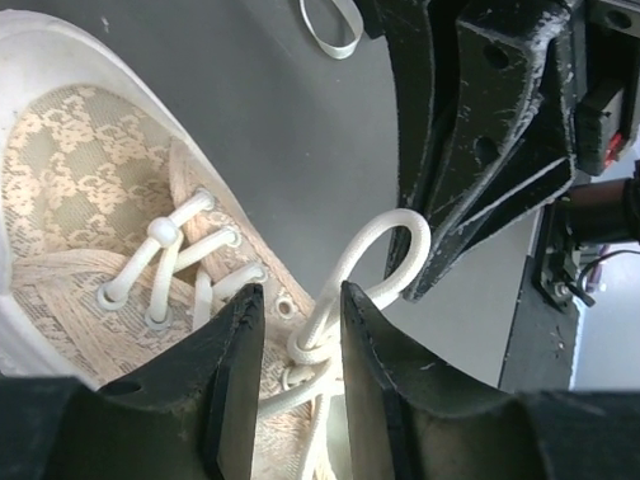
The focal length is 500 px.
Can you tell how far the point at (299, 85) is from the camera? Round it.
around 28 cm
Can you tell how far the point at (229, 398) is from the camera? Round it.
around 8 cm
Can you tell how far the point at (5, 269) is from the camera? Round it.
around 13 cm
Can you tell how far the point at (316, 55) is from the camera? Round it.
around 29 cm
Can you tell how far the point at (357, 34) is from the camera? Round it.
around 32 cm
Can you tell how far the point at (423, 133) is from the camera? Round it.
around 16 cm
